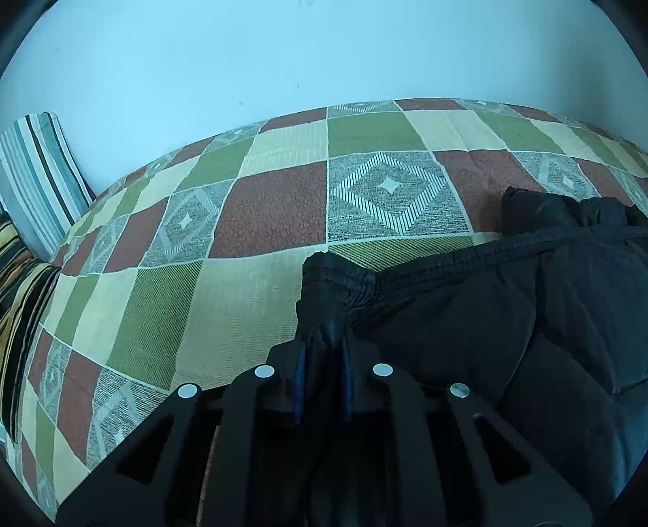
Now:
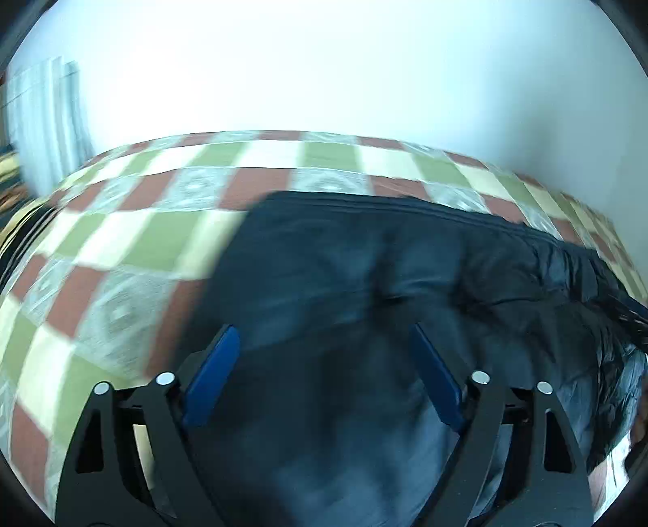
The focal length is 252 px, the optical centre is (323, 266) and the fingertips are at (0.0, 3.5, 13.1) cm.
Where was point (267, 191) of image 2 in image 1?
[290, 211]
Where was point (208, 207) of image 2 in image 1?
[205, 255]
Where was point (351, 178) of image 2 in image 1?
[413, 162]
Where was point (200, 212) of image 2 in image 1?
[197, 265]
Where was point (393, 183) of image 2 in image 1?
[472, 160]
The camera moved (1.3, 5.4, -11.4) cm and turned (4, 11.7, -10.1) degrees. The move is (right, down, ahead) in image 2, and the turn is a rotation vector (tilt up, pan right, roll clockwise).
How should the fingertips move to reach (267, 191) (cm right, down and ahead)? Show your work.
Same point in image 1: (290, 211)
Lens distortion: too large to triangulate
Depth by eye ≈ 29.4 cm
Right of the camera ≈ -6.9 cm
Down from the camera ≈ -9.2 cm
Offset = (right, down, depth) - fingertips = (-6.9, -9.2, 29.4) - (0.0, 3.5, 13.1) = (-6.9, -12.7, 16.3) cm
Would closing now pinch that exact spot? no
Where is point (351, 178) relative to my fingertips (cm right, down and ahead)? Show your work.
Same point in image 1: (413, 162)
Lens distortion: too large to triangulate
Depth by eye ≈ 32.0 cm
Right of the camera ≈ 3.8 cm
Down from the camera ≈ -11.7 cm
Offset = (right, down, depth) - fingertips = (3.8, -11.7, 32.0) - (0.0, 3.5, 13.1) = (3.8, -15.2, 18.9) cm
Would closing now pinch that exact spot? no
